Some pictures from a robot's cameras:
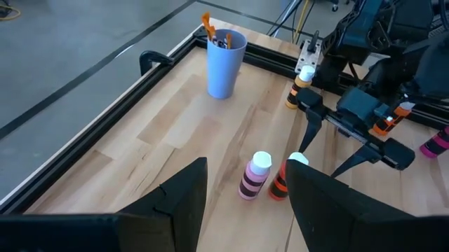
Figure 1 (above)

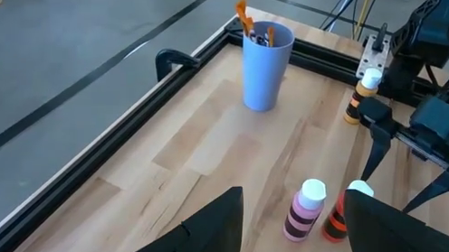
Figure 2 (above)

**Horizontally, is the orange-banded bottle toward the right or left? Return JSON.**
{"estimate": "right"}

